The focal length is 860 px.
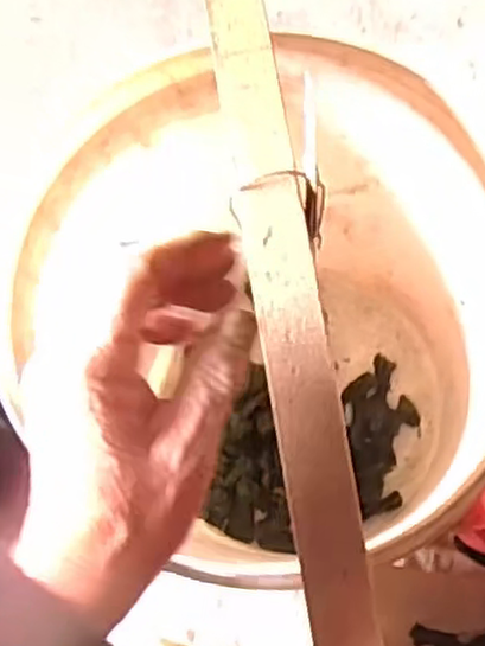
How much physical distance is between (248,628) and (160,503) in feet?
1.220

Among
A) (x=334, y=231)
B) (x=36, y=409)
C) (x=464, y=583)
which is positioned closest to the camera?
(x=36, y=409)

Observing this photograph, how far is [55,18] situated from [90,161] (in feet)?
1.551

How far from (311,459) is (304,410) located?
0.071 ft

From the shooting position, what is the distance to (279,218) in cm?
40.3

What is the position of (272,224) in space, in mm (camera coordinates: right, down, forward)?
(14, -45, 403)

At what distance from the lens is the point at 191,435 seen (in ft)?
0.940

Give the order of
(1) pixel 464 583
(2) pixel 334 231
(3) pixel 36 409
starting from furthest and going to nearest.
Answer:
(2) pixel 334 231, (1) pixel 464 583, (3) pixel 36 409

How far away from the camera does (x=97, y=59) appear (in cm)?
94.8

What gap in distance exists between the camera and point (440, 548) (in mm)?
678

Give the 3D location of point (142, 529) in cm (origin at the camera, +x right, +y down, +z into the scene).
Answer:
(-3.2, 6.8, 28.5)

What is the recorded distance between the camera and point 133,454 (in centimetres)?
28.3

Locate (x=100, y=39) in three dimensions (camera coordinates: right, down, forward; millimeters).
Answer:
(-147, -297, 948)

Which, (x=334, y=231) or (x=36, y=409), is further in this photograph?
(x=334, y=231)

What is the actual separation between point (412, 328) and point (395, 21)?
0.339 meters

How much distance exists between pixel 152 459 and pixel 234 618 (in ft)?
1.231

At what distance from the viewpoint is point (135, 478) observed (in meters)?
0.283

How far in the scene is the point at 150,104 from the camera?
21.34 inches

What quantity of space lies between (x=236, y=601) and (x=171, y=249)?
15.41 inches

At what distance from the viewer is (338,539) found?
35.7 cm

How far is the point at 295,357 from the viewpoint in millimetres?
381
